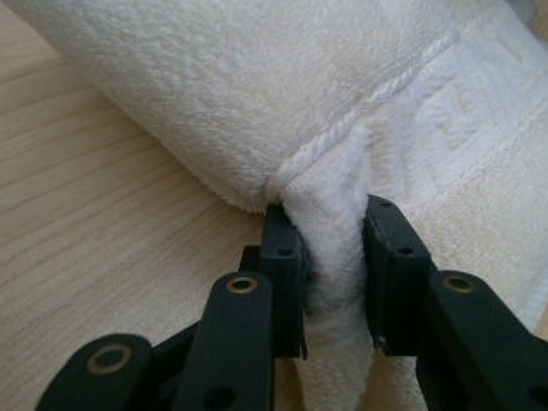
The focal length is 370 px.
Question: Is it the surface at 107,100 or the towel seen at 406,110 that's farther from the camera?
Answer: surface at 107,100

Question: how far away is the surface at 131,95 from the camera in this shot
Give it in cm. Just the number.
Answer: 8.4

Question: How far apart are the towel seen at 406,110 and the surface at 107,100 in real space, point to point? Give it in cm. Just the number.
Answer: 10.9

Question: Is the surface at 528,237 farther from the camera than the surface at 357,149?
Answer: yes

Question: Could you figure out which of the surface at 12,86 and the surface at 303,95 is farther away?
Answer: surface at 12,86

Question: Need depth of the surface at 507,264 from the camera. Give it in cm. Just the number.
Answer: 10.9

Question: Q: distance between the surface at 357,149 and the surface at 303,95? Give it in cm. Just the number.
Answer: 1.9

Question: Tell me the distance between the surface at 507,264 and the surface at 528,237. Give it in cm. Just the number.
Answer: 1.7

